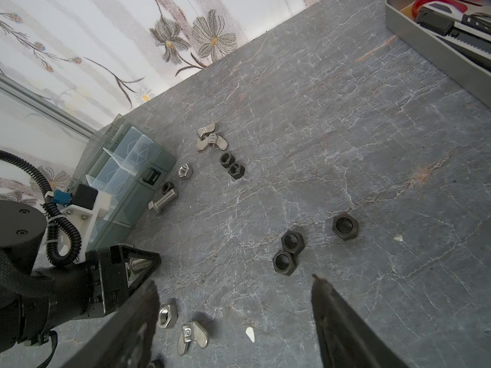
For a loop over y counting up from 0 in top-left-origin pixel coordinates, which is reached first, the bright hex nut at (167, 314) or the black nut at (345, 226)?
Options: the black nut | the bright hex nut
the black nut
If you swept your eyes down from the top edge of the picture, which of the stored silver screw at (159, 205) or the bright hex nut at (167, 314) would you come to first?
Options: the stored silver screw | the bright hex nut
the stored silver screw
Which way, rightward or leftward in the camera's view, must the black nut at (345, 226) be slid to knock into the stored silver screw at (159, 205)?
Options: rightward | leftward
leftward
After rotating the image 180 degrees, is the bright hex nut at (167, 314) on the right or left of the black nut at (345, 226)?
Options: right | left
right
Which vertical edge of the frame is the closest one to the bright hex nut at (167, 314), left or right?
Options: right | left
left
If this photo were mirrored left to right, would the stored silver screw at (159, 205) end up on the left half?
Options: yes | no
no
